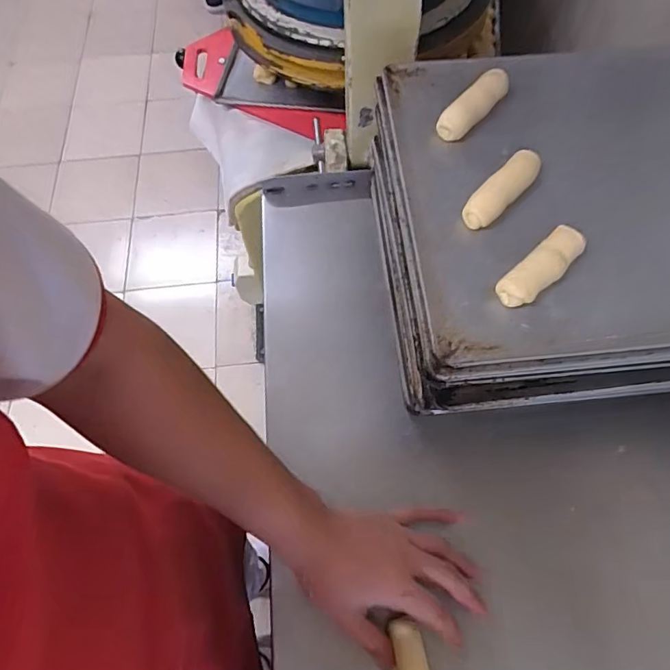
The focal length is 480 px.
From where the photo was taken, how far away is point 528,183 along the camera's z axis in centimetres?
43.4

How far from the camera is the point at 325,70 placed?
0.664 meters

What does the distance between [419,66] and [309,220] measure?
0.230 m

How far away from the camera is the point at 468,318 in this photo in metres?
0.386

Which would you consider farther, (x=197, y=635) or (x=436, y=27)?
(x=436, y=27)

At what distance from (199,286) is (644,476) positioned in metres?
1.394

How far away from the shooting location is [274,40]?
67.2 centimetres

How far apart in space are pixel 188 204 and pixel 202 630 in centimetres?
159.1

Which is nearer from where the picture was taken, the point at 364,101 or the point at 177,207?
the point at 364,101

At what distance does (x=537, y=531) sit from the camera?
0.476 m

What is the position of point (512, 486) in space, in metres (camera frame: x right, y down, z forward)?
(0.181, 0.154, 0.491)

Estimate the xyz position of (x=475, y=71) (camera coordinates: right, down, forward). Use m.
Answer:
(0.142, -0.265, 0.485)

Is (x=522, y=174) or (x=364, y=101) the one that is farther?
(x=364, y=101)

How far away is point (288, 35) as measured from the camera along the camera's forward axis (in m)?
0.669

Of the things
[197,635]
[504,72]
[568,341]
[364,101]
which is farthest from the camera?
[364,101]

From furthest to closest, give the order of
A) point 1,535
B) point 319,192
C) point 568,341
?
point 319,192 → point 568,341 → point 1,535

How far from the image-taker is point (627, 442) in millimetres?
497

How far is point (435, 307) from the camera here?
0.387 metres

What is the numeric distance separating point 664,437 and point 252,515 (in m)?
0.425

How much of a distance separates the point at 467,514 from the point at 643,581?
6.54 inches

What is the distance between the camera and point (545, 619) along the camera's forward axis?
446mm

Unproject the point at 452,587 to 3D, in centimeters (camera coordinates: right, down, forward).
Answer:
(9.9, 21.3, 40.6)

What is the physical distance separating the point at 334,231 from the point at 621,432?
407mm
